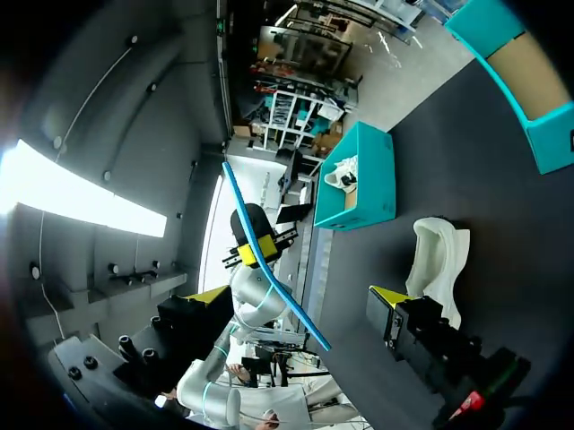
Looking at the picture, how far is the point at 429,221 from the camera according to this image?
0.881ft

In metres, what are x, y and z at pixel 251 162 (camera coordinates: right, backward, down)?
(-1.358, -4.865, -1.586)

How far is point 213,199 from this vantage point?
14.935 feet

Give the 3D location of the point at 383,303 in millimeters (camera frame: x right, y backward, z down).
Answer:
(43, -85, 43)

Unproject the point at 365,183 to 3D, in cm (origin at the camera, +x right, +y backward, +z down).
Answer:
(17.5, -48.6, -10.2)

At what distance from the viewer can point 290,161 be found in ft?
13.953

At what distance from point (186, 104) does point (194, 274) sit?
4.119 m

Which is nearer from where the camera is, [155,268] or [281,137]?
[155,268]

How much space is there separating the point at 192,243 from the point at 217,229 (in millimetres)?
795

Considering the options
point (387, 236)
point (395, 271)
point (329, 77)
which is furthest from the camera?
point (329, 77)

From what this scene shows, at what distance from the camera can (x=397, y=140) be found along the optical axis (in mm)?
523

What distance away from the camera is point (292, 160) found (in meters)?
3.627

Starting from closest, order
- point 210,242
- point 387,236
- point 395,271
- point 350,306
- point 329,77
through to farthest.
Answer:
point 395,271, point 387,236, point 350,306, point 329,77, point 210,242

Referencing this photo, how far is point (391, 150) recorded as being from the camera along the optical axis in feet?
1.767

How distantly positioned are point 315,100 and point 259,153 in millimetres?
2494

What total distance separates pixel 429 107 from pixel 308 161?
376.9 centimetres

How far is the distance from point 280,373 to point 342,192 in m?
1.920

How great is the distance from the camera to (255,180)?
189.41 inches

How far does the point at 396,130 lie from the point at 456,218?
381 millimetres

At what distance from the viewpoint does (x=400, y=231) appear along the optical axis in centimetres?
47.2

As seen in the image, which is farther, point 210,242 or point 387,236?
point 210,242

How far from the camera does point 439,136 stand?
340 mm

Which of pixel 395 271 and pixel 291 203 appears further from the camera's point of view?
pixel 291 203
